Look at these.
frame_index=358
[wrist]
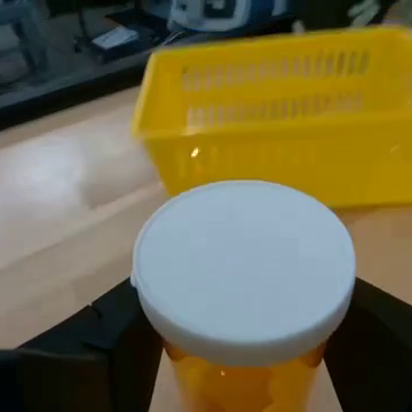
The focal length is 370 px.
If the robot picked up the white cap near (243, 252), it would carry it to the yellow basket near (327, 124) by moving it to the right in the frame.
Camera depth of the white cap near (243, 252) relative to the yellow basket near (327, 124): closer.
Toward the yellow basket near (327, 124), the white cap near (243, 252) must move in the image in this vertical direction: up.
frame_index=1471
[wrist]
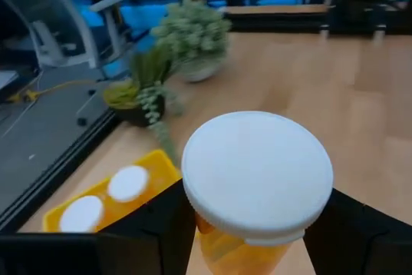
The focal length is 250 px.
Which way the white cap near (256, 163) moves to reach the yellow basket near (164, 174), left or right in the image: left.
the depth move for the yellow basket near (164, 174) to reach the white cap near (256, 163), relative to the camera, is closer
